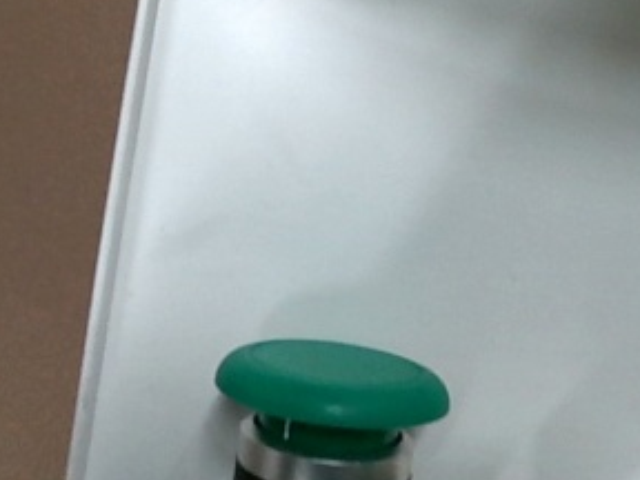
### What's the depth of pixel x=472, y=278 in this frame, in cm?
~16.7 centimeters

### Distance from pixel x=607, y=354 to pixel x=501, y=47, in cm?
~6.4 centimeters

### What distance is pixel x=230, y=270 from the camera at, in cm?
~16.2 centimeters

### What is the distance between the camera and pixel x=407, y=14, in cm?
~16.5 centimeters

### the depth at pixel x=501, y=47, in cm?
~16.6 centimeters

